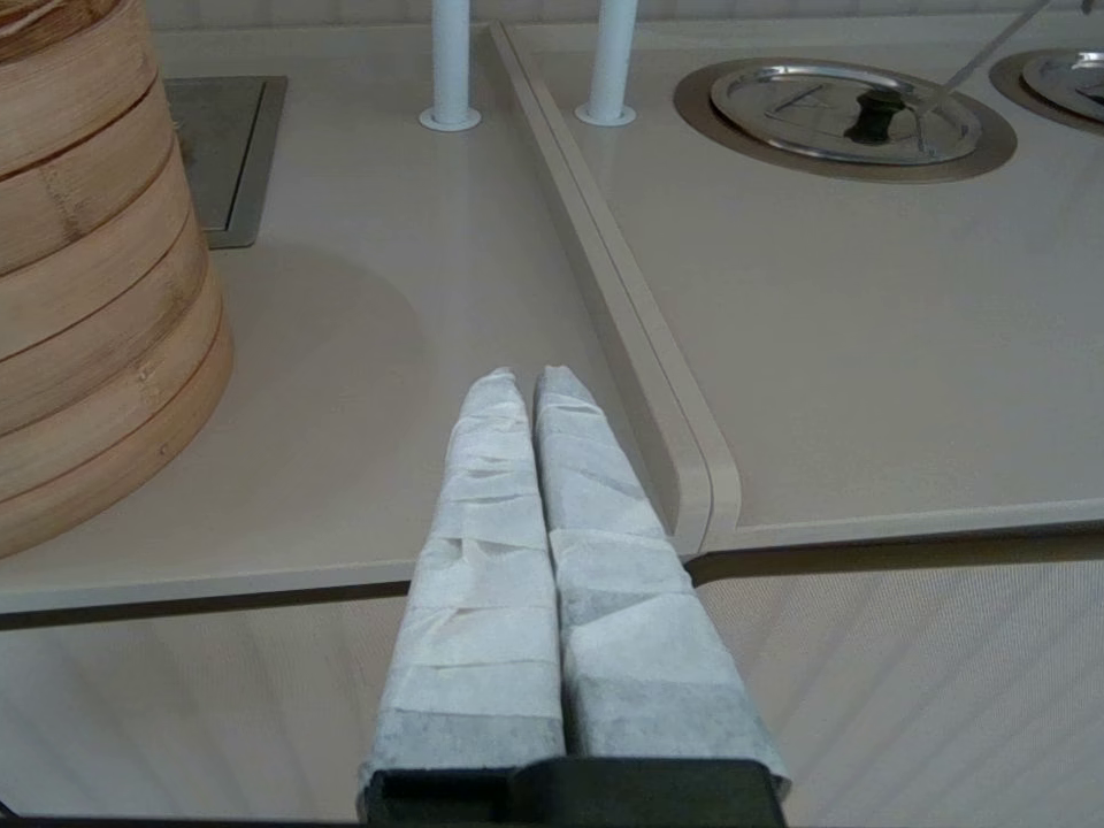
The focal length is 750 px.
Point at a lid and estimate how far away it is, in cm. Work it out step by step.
Location: (829, 110)
Opposite edges: (710, 93), (981, 132)
Span in pixels = √((981 - 710)² + (132 - 93)²) = 274 px
Real span ≈ 23.2 cm
Depth = focal length × real span / span in pixels = 750 × 23.2 / 274 = 63.5 cm
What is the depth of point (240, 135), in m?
0.661
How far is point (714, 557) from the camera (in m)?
0.347
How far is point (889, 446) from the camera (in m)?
0.373
